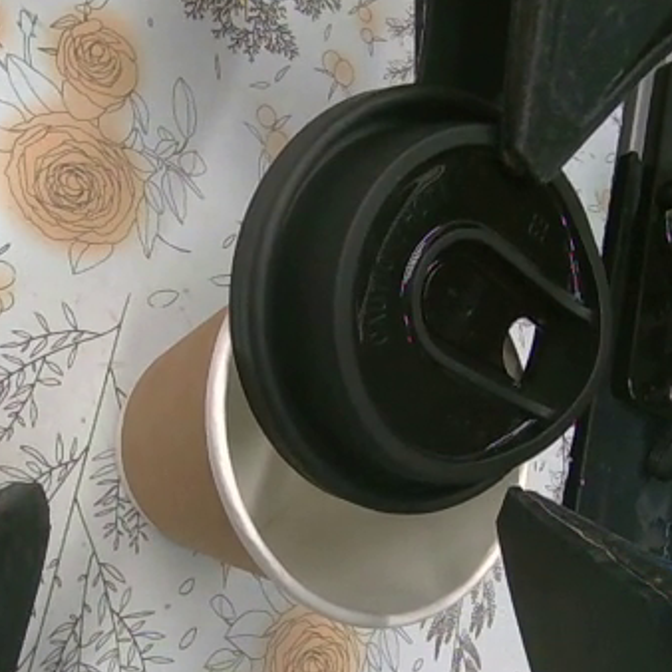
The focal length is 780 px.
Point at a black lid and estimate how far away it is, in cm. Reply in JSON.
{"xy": [396, 249], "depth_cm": 14.1}
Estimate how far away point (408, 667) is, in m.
0.281
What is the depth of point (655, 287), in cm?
37.9
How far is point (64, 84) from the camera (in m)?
0.235
